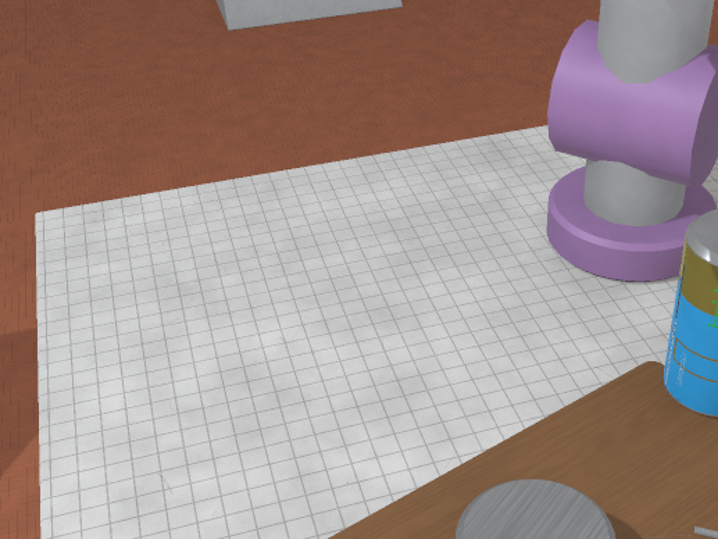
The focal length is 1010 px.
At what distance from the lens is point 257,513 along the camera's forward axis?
0.59 metres

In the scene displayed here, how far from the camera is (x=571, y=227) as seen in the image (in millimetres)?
755

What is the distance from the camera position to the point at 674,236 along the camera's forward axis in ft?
2.41

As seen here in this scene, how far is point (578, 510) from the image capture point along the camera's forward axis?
1.742 feet

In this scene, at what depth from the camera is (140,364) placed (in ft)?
2.33

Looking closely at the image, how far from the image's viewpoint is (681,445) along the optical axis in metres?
0.61

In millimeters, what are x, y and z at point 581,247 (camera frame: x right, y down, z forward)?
(168, -16, 751)

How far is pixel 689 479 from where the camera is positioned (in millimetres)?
587

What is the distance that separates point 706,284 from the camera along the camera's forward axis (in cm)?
57.5

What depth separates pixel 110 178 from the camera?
2.71m
